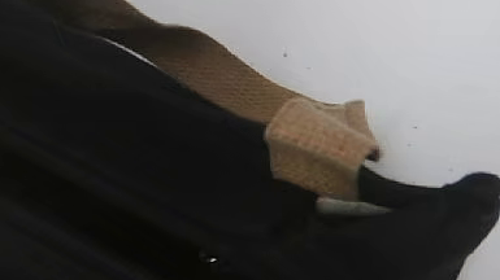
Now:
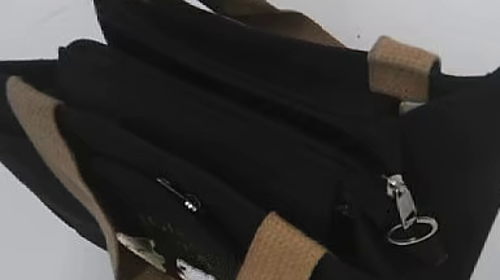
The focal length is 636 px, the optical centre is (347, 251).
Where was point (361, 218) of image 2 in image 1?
out of view
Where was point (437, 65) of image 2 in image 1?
[371, 160]
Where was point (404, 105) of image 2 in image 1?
[323, 202]
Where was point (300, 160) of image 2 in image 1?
out of view
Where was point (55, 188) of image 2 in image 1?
out of view
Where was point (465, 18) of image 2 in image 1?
[423, 37]
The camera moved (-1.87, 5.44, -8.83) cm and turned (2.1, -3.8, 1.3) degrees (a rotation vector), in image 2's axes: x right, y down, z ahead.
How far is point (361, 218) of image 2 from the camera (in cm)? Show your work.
Same point in image 1: out of view, so can't triangulate
Depth ≈ 24.6 cm
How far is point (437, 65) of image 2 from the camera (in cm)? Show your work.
Same point in image 1: (371, 160)
Lens distortion: small
Without the rotation = (371, 160) rotated by (-2.1, 3.8, -1.3) degrees = (411, 182)
Shift in y = 182 - 65 = 117 px
Pixels from centre = 182 - 251 = -69 px
Depth = (focal length · move down - pixels from centre · move ahead) / shift = (636 · 5.44 - (-69) · (-8.83)) / 117 = (3459.84 - 609.27) / 117 = 2850.57 / 117 = 24.4 cm
